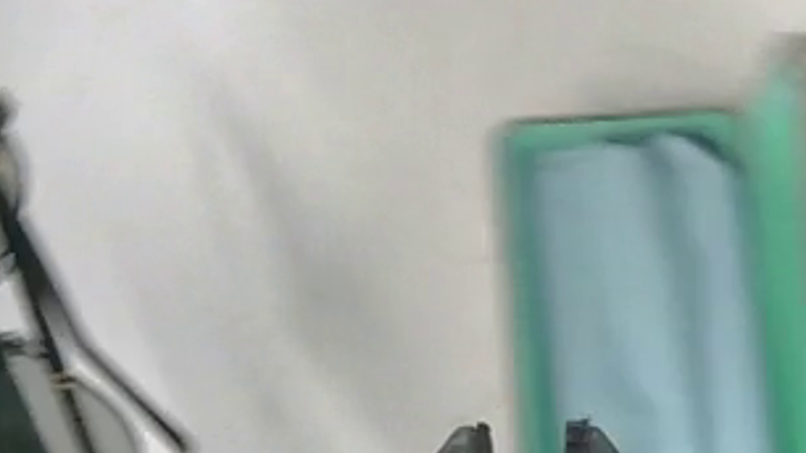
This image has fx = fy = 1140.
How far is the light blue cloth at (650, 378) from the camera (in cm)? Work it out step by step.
Actual size ≈ 5.3 cm
Edge pixels: (555, 390), (761, 366)
Size in the image = √((761 - 555)² + (390 - 366)²) = 207 px
Depth = focal length · actual size / size in the image = 1140 · 5.3 / 207 = 29.2 cm
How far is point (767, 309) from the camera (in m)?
0.274
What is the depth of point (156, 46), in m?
0.428
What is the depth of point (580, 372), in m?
0.293
